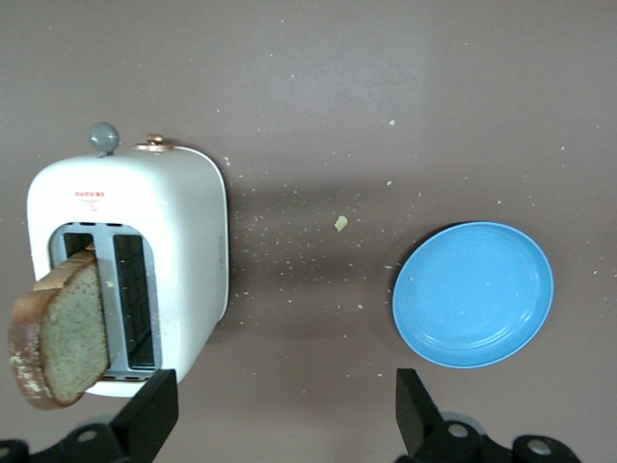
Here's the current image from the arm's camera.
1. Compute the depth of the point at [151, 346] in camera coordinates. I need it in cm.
36.6 cm.
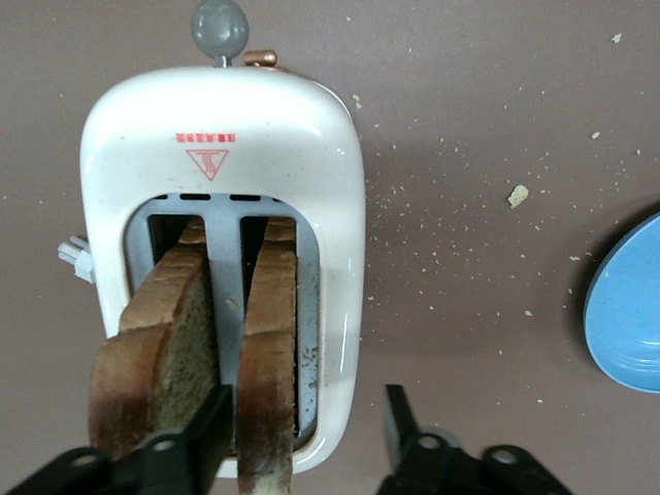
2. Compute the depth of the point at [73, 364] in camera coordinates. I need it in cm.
39.2 cm.
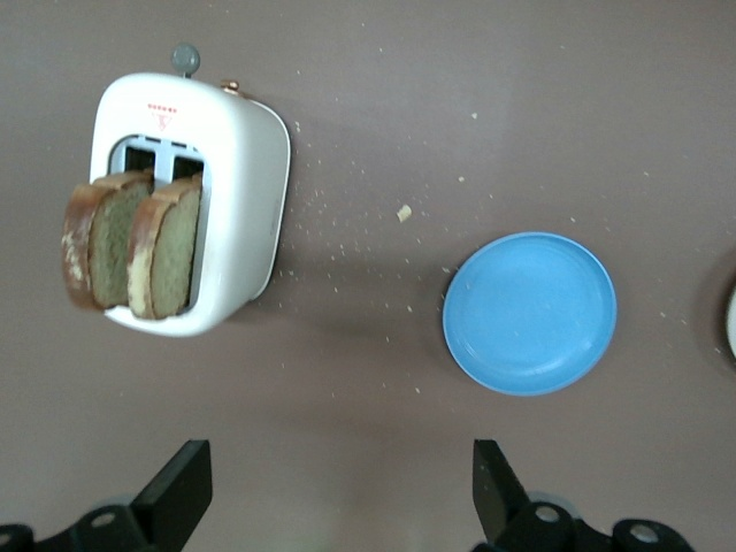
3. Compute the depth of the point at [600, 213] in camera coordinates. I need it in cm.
50.8 cm.
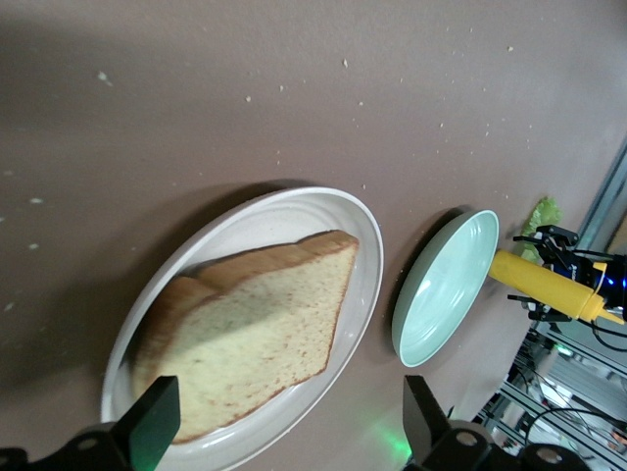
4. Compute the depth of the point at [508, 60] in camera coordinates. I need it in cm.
36.4 cm.
